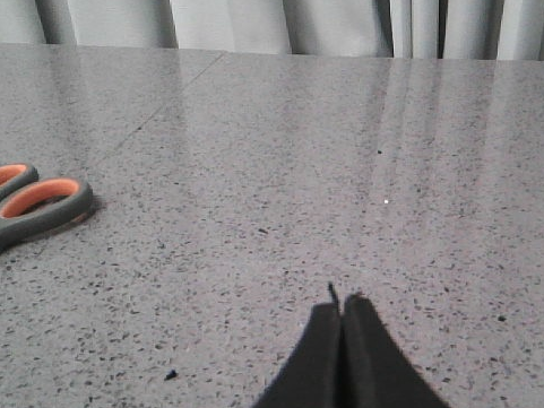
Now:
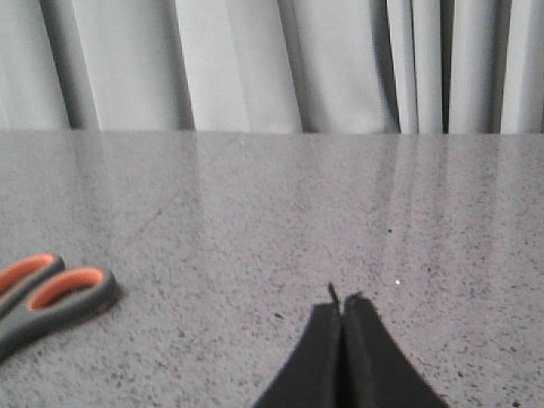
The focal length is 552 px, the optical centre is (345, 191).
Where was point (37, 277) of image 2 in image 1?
[10, 186]
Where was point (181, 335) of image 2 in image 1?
[161, 246]
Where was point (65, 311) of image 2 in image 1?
[38, 220]
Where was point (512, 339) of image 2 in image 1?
[501, 257]
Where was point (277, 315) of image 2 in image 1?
[261, 230]
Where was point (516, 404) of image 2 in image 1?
[502, 318]
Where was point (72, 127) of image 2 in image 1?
[48, 42]
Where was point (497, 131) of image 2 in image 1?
[493, 57]
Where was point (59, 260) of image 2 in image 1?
[33, 171]
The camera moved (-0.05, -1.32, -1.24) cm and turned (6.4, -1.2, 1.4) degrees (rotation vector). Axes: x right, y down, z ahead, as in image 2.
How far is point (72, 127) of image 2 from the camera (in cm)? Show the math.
Match in image 1: (48, 42)
Lens distortion: small
With the camera's turn undone = (48, 42) rotated by (-6.4, 1.2, -1.4) degrees = (67, 115)
Disparity in y = 115 - 127 = -12 px
Pixels from centre = 115 - 191 = -76 px
Depth = (focal length · move down - pixels from centre · move ahead) / disparity = (552 · (-1.32) - (-76) · (-1.24)) / (-12) = (-728.64 - 94.24) / (-12) = -822.88 / (-12) = 68.6 cm
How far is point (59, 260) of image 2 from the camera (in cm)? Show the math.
Match in image 1: (33, 171)
Lens distortion: small
With the camera's turn undone = (33, 171) rotated by (-6.4, 1.2, -1.4) degrees = (48, 240)
Disparity in y = 240 - 260 = -20 px
Pixels from centre = 240 - 191 = 49 px
Depth = (focal length · move down - pixels from centre · move ahead) / disparity = (552 · (-1.32) - 49 · (-1.24)) / (-20) = (-728.64 - (-60.76)) / (-20) = -667.88 / (-20) = 33.4 cm
